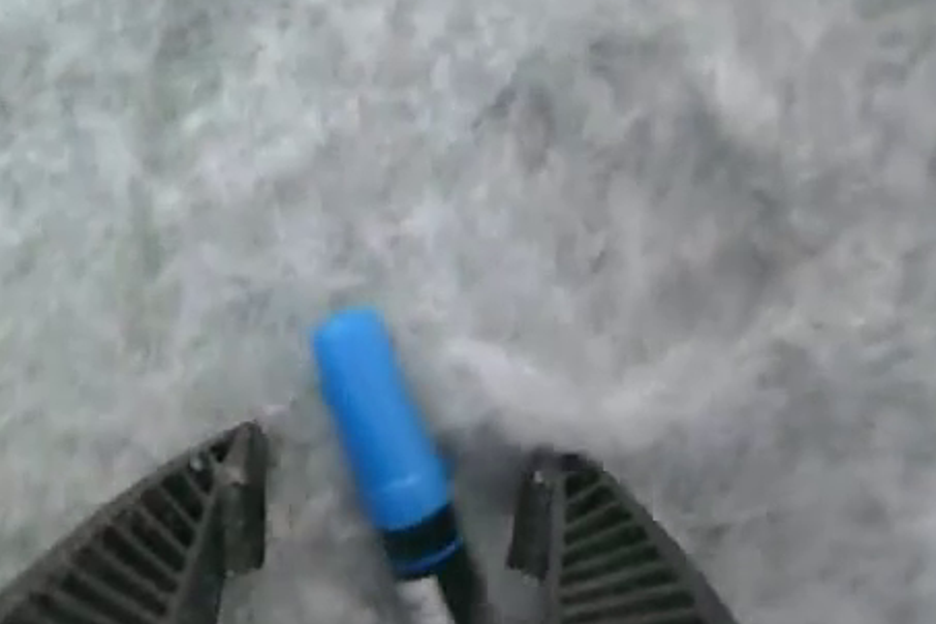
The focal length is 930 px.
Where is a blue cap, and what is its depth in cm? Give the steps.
Location: (397, 470)
Edges: (333, 318), (419, 521)
Apparent size = sqrt((419 - 333)^2 + (521 - 318)^2) = 220 px
True size ≈ 3.0 cm
Depth = focal length * true size / apparent size = 930 * 3.0 / 220 = 12.7 cm
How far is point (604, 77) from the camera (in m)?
0.13
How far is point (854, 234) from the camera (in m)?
0.13
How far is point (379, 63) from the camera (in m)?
0.13
